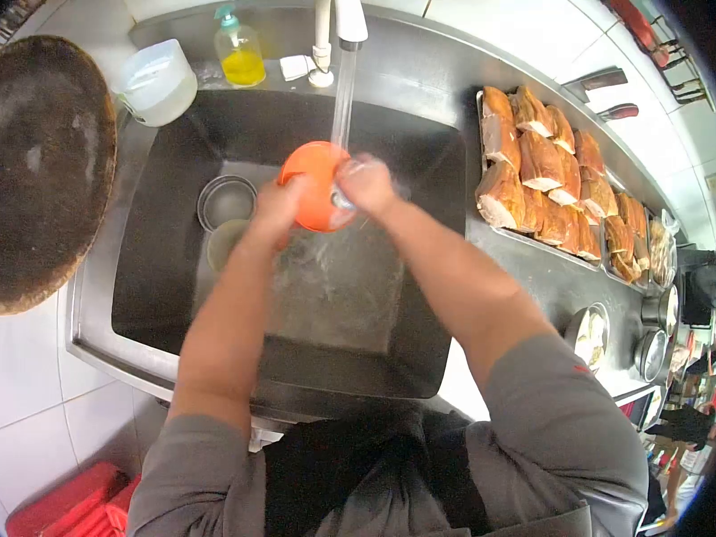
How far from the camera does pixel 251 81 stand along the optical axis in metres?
0.414

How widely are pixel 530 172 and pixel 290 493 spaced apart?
2.117ft

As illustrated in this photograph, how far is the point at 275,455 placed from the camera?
12.69 inches

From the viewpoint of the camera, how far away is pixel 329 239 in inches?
28.52

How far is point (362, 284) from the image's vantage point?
73.2 centimetres

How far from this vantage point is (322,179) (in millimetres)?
405

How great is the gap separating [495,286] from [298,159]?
1.002 feet

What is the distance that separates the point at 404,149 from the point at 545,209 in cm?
33.6

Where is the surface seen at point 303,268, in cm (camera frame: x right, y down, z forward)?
(-14.3, -0.1, 71.8)

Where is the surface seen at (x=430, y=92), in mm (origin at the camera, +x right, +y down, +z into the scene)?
(158, -365, 473)

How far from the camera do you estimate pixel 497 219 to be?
14.85 inches

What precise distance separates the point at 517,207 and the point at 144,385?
26.58 inches

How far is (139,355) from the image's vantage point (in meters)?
0.340

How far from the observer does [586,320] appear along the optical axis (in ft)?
1.329

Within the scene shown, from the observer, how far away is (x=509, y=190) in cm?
33.9

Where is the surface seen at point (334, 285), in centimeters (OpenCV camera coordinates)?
(-6.1, 4.4, 72.7)
